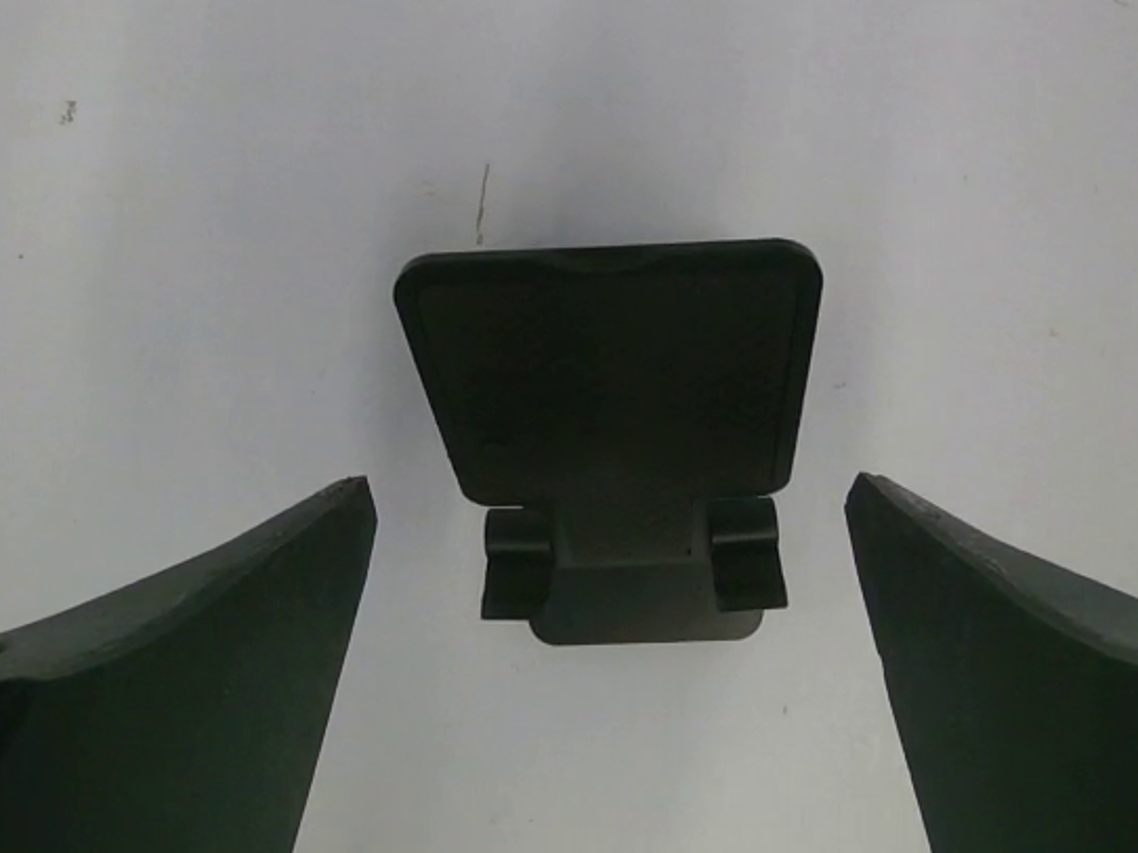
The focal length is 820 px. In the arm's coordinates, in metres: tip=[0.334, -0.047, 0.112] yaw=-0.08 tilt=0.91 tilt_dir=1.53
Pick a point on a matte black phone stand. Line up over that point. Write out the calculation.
Matte black phone stand: at (614, 389)
Where the gripper would land: (613, 470)
Offset right in the picture ~ 0.001 m
Offset up in the picture ~ 0.016 m
Picture right, in the arm's axes = (cos(yaw), sin(yaw)) = (cos(-0.08), sin(-0.08)) = (0.997, -0.080)
Picture up, in the arm's axes = (-sin(yaw), cos(yaw)) = (0.080, 0.997)
Move = offset right * picture right + offset up * picture up = 0.001 * (0.997, -0.080) + 0.016 * (0.080, 0.997) = (0.002, 0.016) m
New position = tip + move = (0.334, -0.047) + (0.002, 0.016) = (0.336, -0.031) m
Distance to move = sqrt(0.002**2 + 0.016**2) = 0.016 m
Lined up before the move (within 0.02 m)? 0.016 < 0.02, so yes
